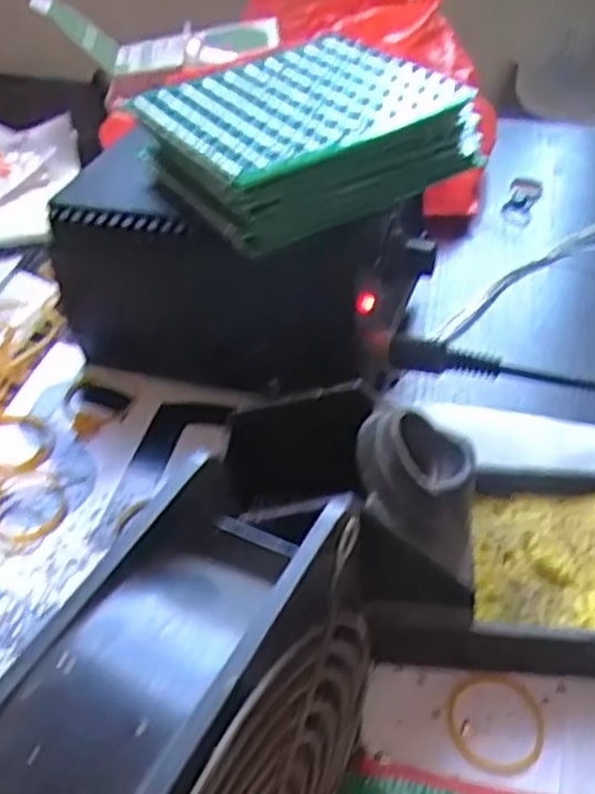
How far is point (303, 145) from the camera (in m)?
0.290
